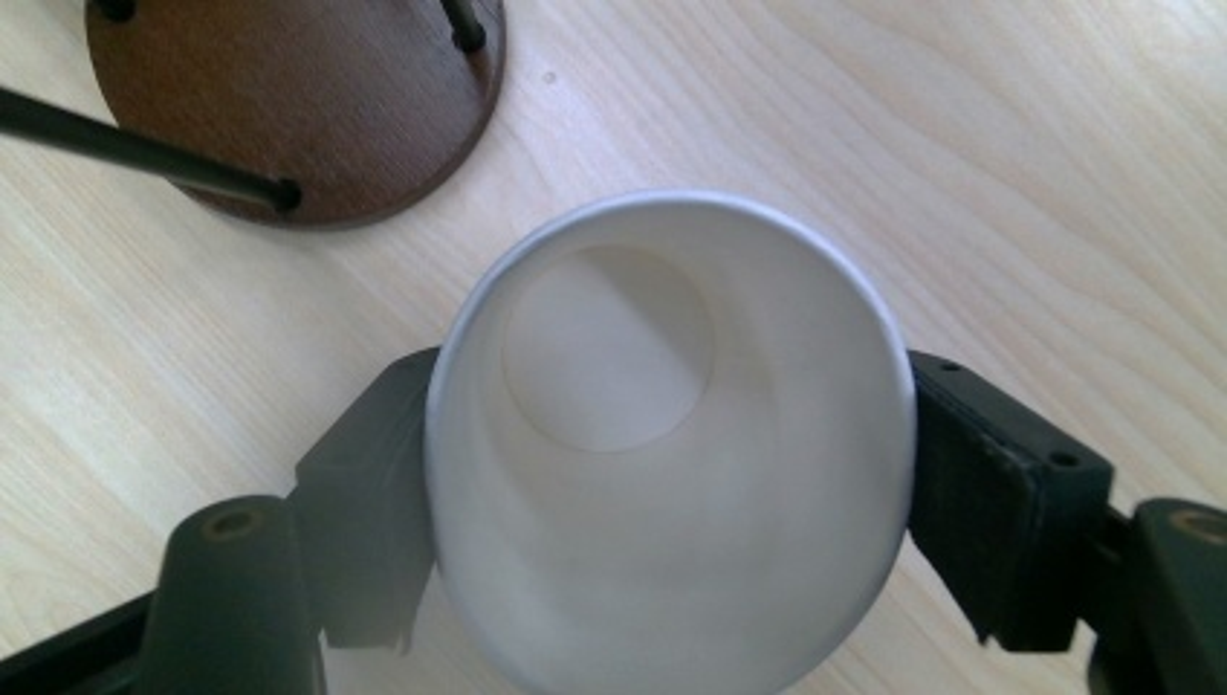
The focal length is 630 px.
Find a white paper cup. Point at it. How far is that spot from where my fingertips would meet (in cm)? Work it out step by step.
Where the fingertips would meet: at (661, 383), depth ~ 11.2 cm
White paper cup: at (669, 409), depth ~ 16.2 cm
Ahead = object depth - fingertip depth = 16.2 - 11.2 = 5.0 cm
Right of the fingertips ~ 0.6 cm
Down from the fingertips ~ 1.0 cm
Straight-line distance = sqrt(ahead**2 + right**2 + down**2) = sqrt(5.0**2 + 0.6**2 + 1.0**2) = 5.1 cm
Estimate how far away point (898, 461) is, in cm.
8.4
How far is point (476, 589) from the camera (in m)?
0.08
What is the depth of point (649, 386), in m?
0.16
